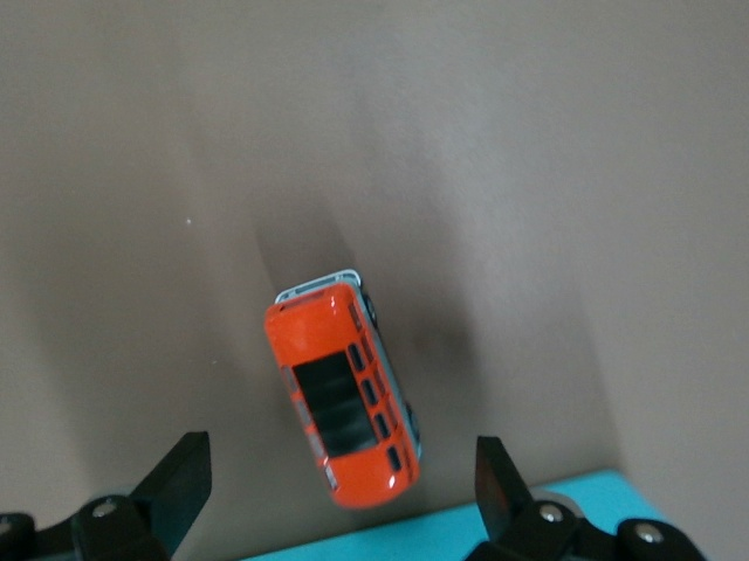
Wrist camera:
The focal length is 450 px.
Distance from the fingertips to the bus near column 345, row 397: 1.9 inches.
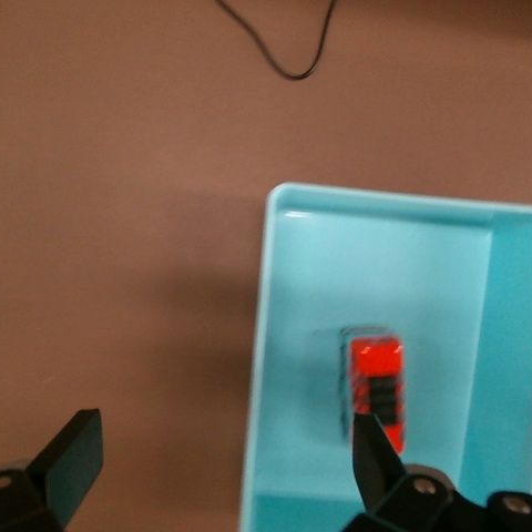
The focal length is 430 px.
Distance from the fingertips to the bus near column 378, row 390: 9.8 inches.
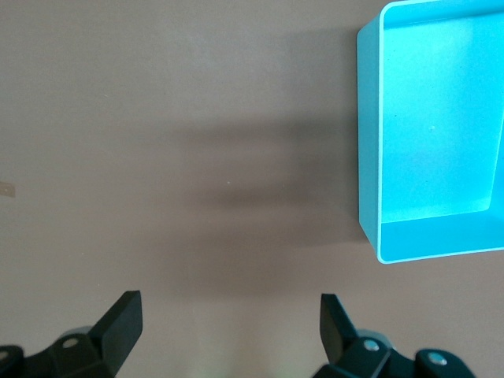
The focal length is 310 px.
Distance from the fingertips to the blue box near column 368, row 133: 12.8 inches.
